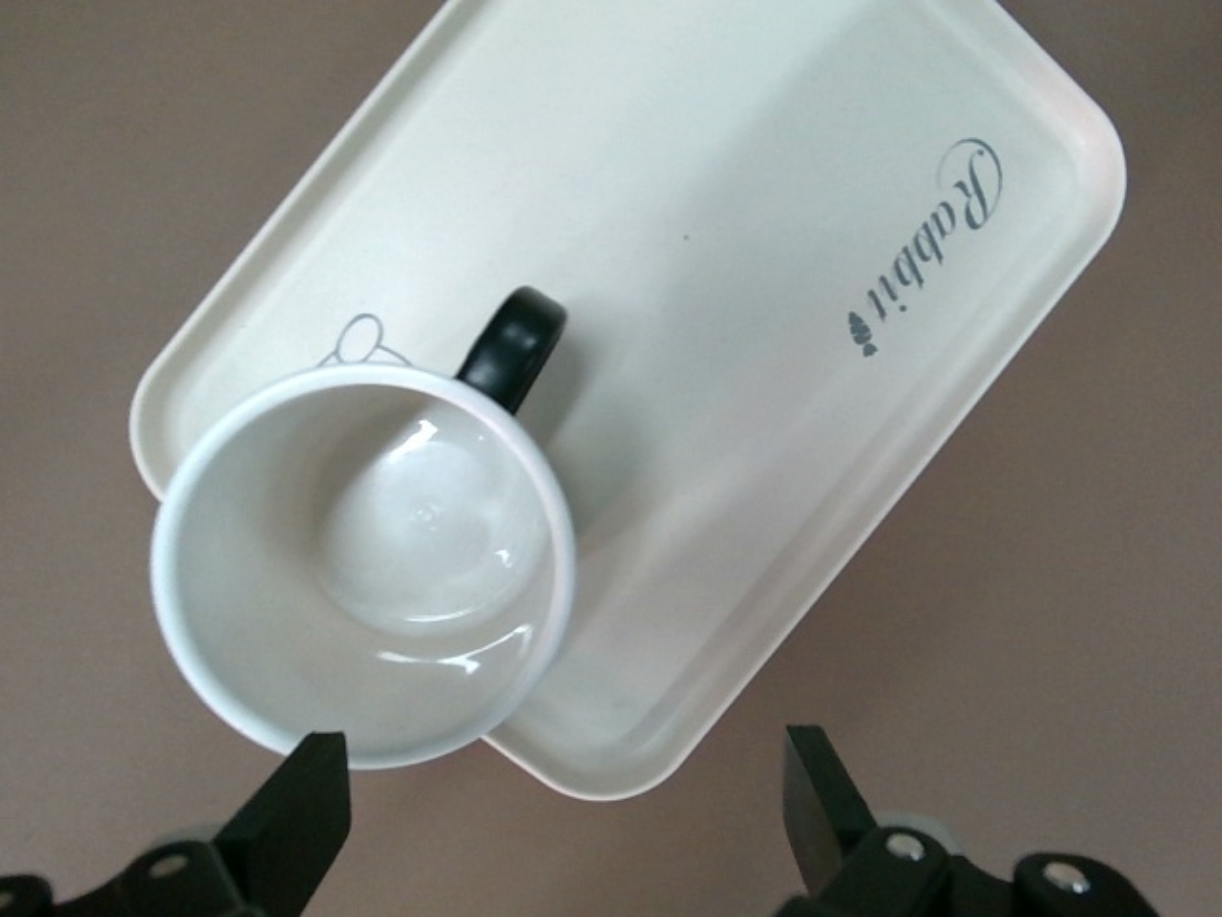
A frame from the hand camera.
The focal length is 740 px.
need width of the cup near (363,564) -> 9.6 cm.
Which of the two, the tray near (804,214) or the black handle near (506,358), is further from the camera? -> The tray.
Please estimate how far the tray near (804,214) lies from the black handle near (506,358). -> 13.6 cm.
